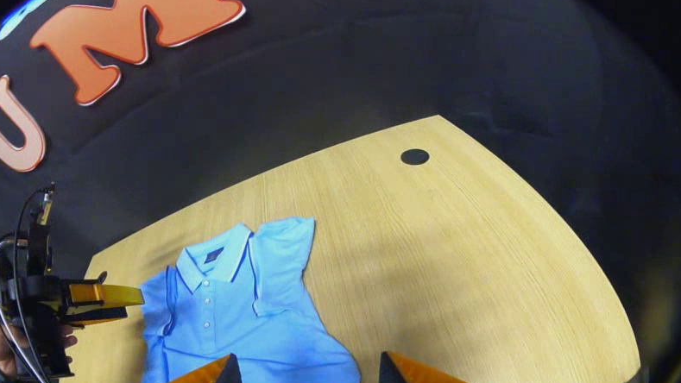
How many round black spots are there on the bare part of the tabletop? Just one.
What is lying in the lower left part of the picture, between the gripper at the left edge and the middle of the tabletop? It is a light blue polo shirt with a white-trimmed collar.
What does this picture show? A light blue polo shirt lies on a light wood-grain table, with orange-tipped gripper fingers at the bottom edge, another gripper at the left, and a dark backdrop with large orange letters behind.
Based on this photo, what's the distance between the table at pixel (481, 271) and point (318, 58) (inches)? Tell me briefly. The distance separating the table at pixel (481, 271) and point (318, 58) is roughly 17.2 inches.
